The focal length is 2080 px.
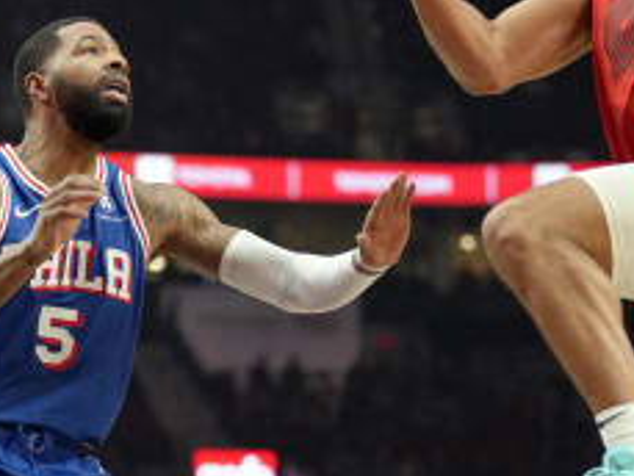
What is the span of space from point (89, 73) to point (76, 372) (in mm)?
914

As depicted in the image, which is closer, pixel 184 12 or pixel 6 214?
pixel 6 214

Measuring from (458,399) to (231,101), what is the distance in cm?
623

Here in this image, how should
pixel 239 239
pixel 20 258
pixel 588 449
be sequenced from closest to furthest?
pixel 20 258
pixel 239 239
pixel 588 449

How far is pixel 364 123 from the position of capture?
113 ft

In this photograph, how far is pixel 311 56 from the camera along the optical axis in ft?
118

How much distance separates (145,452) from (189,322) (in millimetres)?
3618

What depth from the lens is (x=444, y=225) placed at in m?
36.4

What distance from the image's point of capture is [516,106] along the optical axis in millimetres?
35249

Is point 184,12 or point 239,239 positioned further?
point 184,12

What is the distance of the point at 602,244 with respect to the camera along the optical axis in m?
5.01

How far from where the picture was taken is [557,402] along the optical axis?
31979mm

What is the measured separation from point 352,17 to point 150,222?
30599 millimetres

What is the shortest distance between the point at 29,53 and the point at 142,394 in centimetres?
2689

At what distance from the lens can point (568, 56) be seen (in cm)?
578

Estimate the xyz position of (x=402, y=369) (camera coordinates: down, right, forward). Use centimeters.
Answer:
(212, 138, 3347)

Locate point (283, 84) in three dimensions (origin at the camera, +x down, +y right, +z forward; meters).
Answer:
(-2.58, -0.55, 35.25)

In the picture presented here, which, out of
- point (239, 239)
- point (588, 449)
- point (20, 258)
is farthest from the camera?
point (588, 449)

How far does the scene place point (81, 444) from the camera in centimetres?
615

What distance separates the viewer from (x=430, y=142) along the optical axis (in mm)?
34010

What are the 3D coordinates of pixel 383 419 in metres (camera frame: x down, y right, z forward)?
(2.83, 1.04, 32.39)

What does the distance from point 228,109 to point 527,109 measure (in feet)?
16.6

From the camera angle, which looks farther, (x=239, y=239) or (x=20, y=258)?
(x=239, y=239)
